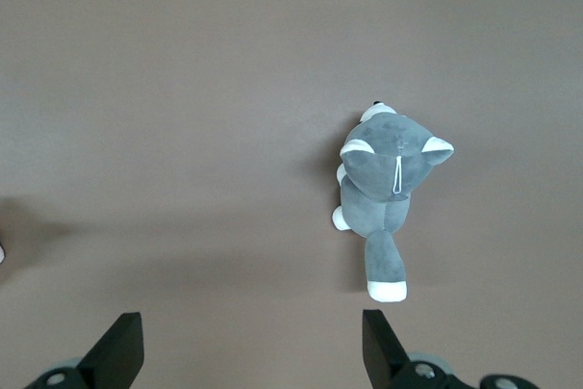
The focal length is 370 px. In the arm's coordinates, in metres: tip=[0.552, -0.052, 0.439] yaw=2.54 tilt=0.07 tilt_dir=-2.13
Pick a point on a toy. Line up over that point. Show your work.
Toy: at (389, 154)
Going straight down, the gripper lands at: (269, 205)
Gap right in the image: about 0.150 m
Gap up in the image: about 0.076 m
Image right, in the arm's axes = (cos(yaw), sin(yaw)) = (cos(2.54), sin(2.54)) = (-0.824, 0.566)
Image up, in the arm's axes = (-sin(yaw), cos(yaw)) = (-0.566, -0.824)
Move = gap right * image right + gap up * image up = 0.150 * (-0.824, 0.566) + 0.076 * (-0.566, -0.824) = (-0.167, 0.022) m
Target = tip + move = (0.552, -0.052) + (-0.167, 0.022) = (0.385, -0.030) m
Length of the move = sqrt((-0.167)^2 + 0.022^2) = 0.168 m
Lined up to begin with (within 0.02 m)? 0.168 >= 0.02, so no
